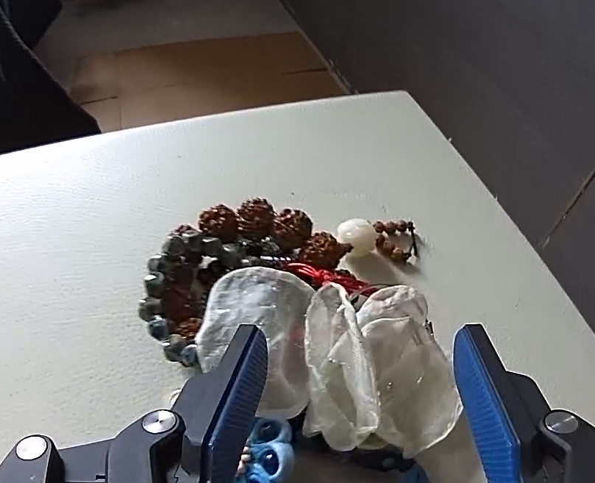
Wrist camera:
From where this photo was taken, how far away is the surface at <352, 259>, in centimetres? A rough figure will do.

22 cm

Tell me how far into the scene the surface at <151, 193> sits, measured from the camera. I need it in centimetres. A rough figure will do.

23 cm

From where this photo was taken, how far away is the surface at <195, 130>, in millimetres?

264 mm

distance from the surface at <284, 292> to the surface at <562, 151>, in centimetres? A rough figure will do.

55 cm

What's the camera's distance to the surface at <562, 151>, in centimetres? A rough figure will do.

54 cm

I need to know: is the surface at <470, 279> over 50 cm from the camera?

no

